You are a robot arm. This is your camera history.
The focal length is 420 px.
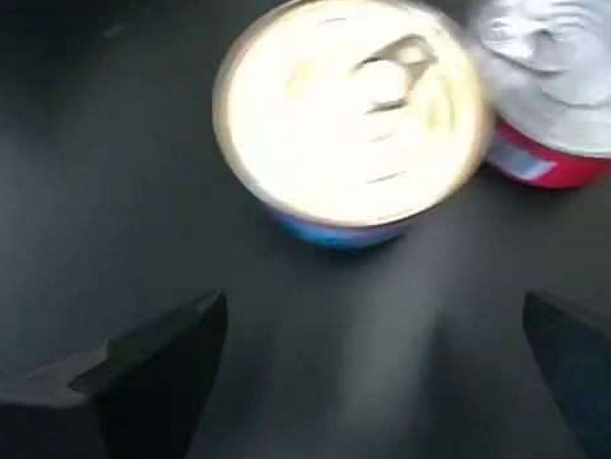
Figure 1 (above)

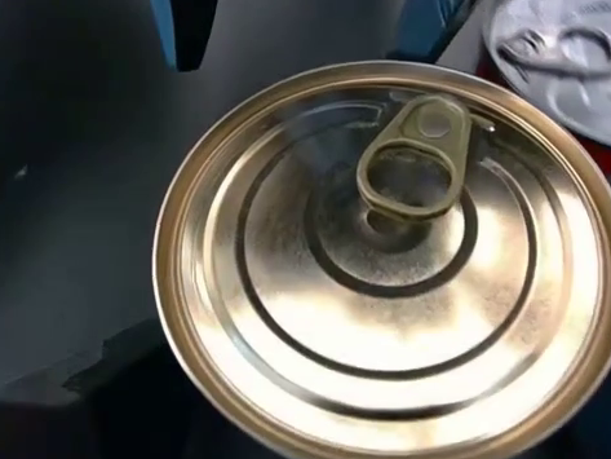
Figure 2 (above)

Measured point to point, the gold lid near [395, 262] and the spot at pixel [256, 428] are four centimetres apart.
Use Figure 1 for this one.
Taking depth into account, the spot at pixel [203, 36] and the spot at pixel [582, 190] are nineteen centimetres apart.
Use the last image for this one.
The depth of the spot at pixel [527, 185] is eight centimetres.
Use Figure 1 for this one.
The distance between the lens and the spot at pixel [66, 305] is seventeen centimetres.
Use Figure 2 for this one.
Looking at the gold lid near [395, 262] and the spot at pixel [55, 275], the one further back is the spot at pixel [55, 275].
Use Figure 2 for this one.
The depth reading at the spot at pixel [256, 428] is seven centimetres.
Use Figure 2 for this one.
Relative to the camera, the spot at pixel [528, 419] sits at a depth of six centimetres.
